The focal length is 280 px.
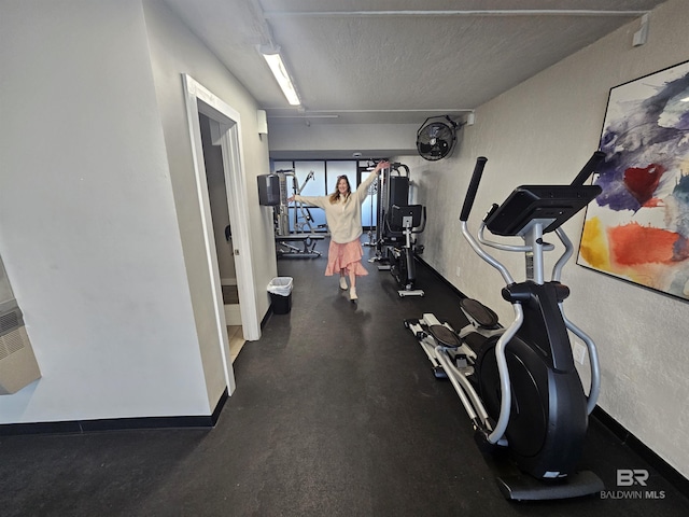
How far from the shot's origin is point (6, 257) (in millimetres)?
1466

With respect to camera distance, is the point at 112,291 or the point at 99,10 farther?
the point at 112,291

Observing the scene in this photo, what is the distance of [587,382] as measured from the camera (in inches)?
73.7

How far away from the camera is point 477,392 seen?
1.96 metres

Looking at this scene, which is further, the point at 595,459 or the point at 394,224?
the point at 394,224

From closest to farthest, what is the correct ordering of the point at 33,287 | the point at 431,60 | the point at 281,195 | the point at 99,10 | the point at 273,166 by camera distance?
1. the point at 99,10
2. the point at 33,287
3. the point at 431,60
4. the point at 281,195
5. the point at 273,166

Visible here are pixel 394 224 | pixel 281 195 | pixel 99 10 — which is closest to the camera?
pixel 99 10

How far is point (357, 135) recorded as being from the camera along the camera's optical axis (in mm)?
4266

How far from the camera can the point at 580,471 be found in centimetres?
146

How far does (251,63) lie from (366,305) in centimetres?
279

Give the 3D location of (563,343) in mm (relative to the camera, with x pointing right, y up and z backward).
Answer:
(1028, -397, -1294)

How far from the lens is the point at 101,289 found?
5.02ft

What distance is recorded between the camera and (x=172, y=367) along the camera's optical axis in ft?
5.51

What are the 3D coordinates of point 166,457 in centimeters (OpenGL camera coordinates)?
(-103, -115, -160)

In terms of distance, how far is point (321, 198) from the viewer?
145 inches

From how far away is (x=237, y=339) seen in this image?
9.16 ft

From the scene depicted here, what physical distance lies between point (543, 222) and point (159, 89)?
6.40 feet

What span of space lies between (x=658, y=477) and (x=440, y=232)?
11.3 ft

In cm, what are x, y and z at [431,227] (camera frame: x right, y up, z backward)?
(158, 56, -501)

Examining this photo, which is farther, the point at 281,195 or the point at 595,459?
the point at 281,195

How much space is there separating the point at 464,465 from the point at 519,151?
258 centimetres

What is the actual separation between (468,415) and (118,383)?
2227mm

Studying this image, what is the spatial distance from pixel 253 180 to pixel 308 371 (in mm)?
1880
